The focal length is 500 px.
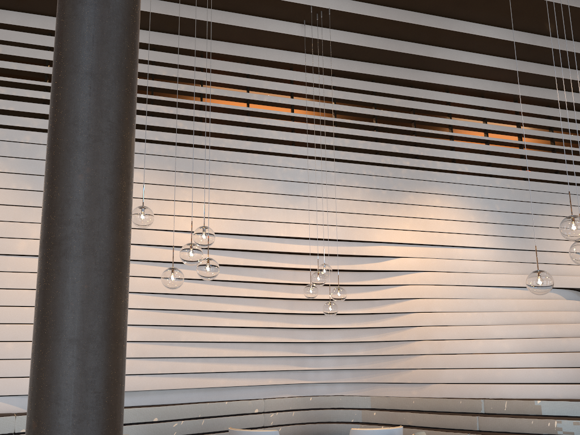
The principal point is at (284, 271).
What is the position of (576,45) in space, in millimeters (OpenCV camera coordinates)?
(4114, -3176, 7019)

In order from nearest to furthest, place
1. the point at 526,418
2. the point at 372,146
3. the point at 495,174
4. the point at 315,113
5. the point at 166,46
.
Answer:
the point at 526,418, the point at 166,46, the point at 372,146, the point at 495,174, the point at 315,113

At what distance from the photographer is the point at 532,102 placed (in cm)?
764

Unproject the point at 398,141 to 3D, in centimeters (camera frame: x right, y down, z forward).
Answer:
(157, -178, 687)

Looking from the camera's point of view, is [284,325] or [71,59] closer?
[71,59]

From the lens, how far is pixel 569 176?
7.52m

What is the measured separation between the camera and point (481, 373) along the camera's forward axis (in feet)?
20.1

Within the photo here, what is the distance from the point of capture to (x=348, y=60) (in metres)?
6.77

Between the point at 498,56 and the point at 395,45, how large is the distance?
1636 millimetres

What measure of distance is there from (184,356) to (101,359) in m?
3.86

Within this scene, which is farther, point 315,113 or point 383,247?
point 315,113

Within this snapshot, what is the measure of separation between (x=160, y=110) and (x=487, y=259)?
472 cm

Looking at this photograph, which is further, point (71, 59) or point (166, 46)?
point (166, 46)

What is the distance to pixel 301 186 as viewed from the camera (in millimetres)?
6284

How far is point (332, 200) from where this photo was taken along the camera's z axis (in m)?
6.37

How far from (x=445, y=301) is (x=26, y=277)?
16.4ft

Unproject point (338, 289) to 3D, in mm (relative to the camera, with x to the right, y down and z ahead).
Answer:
(591, 190, 5386)

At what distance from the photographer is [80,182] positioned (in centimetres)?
208

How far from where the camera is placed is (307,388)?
6815 millimetres

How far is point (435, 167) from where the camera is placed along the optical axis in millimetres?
6885

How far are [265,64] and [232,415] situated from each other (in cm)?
454

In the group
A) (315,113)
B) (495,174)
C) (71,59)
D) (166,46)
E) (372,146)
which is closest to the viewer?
(71,59)

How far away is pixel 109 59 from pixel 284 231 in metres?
4.00
